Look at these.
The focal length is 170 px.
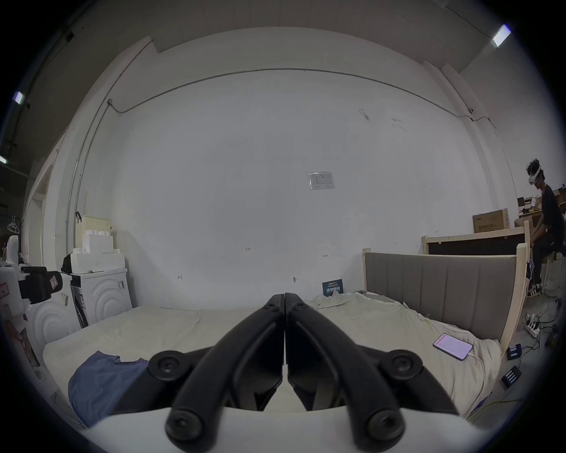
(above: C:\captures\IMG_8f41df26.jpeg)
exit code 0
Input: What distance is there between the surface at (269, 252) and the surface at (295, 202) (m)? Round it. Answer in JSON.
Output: {"answer_m": 0.5}
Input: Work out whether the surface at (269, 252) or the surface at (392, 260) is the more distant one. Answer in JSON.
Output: {"answer": "surface at (269, 252)"}
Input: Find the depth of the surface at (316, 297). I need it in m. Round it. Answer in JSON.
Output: {"answer_m": 1.1}
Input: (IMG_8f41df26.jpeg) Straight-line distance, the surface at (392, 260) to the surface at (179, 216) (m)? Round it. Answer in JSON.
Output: {"answer_m": 1.7}
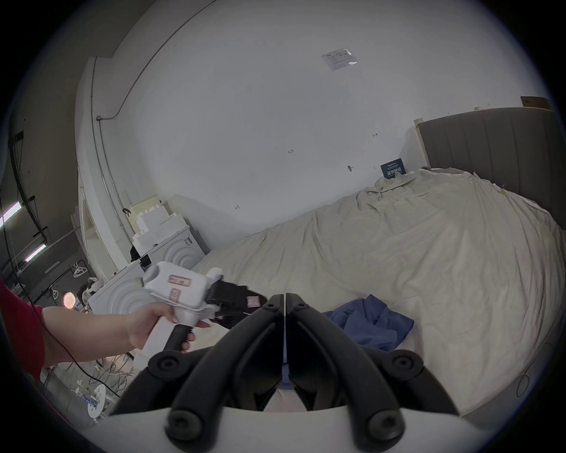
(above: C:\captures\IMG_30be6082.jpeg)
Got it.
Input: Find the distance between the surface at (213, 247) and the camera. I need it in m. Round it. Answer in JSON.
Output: {"answer_m": 1.7}
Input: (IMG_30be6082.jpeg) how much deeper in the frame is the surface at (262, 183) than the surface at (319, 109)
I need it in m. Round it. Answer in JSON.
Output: {"answer_m": 0.3}
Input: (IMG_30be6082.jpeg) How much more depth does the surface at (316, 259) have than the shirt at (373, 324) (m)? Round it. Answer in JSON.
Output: {"answer_m": 0.3}
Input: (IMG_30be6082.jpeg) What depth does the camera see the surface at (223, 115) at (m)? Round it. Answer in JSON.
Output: {"answer_m": 1.1}
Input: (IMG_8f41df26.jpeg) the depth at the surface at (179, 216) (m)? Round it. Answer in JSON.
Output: {"answer_m": 1.3}
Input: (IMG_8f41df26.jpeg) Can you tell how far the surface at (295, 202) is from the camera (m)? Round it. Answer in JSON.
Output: {"answer_m": 1.4}
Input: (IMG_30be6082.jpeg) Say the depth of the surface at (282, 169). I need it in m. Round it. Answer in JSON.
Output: {"answer_m": 1.2}
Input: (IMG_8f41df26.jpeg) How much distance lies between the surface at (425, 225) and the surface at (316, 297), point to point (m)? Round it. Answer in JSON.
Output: {"answer_m": 1.4}
